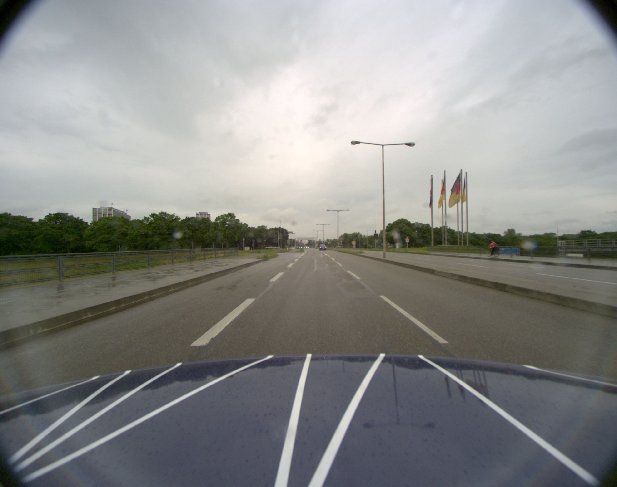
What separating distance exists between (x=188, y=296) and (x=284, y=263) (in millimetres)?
11672

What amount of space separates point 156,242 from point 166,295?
6018 centimetres

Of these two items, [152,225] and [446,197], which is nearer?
[446,197]

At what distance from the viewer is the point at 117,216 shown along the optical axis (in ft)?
205

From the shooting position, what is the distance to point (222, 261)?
19.0 metres

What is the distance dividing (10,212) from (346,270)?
303 feet

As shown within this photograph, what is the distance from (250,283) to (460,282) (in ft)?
27.5

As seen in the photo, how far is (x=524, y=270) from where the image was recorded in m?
12.7

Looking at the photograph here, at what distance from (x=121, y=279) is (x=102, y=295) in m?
3.45

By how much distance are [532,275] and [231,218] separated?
55.4 meters

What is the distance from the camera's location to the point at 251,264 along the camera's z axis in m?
18.0

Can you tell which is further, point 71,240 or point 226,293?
point 71,240

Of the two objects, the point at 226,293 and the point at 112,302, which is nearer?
the point at 112,302

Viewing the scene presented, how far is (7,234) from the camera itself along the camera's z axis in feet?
181

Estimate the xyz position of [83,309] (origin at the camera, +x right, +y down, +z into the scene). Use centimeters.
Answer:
(-552, 156, 529)

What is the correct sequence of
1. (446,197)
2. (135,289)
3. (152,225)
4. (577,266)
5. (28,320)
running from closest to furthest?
(28,320)
(135,289)
(577,266)
(446,197)
(152,225)

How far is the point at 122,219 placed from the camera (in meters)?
61.2

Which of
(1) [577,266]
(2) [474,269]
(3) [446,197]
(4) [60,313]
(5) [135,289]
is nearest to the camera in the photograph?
(4) [60,313]

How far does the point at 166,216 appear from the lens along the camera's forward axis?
6043cm

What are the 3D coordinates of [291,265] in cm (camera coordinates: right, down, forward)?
(-145, 155, 1757)

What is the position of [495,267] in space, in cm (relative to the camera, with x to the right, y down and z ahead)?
(1249, 144, 1452)

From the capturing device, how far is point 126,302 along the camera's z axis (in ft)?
19.8

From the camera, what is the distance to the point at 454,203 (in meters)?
58.6
